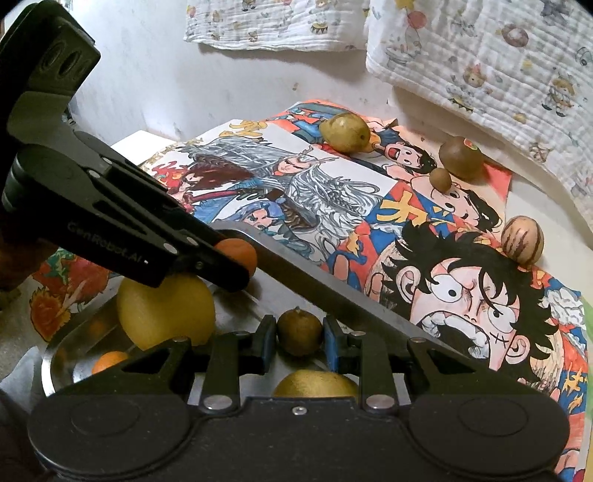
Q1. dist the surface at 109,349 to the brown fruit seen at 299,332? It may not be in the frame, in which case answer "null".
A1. Approximately 13.5 cm.

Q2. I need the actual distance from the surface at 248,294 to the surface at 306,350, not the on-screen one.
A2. roughly 7.2 cm

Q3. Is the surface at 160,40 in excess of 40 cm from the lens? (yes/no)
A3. yes

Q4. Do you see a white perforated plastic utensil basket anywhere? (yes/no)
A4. no

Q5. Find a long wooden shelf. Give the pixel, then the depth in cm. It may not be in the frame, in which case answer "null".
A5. null

